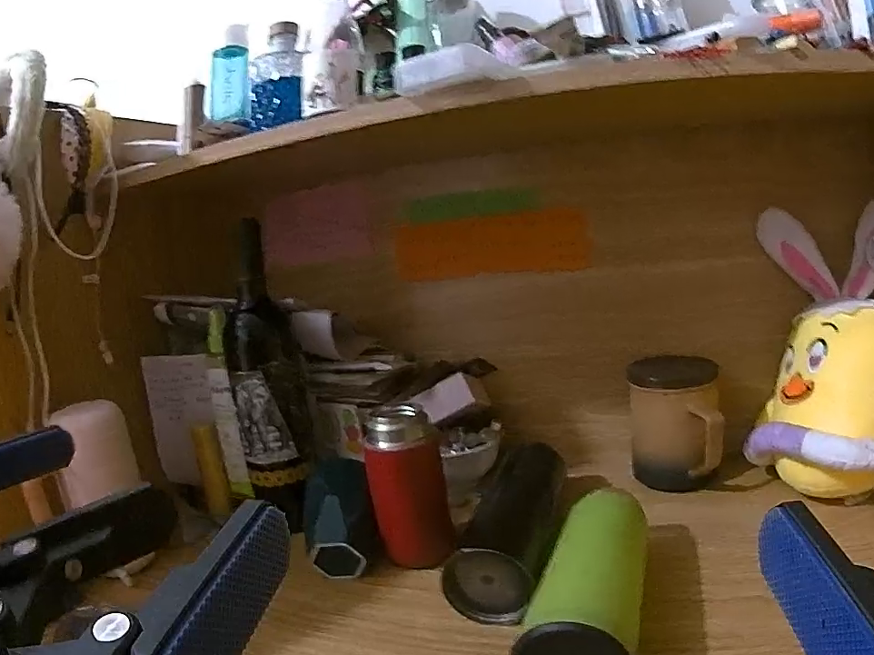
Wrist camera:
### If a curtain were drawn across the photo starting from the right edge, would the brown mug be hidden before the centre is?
yes

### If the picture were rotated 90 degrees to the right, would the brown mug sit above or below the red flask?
below

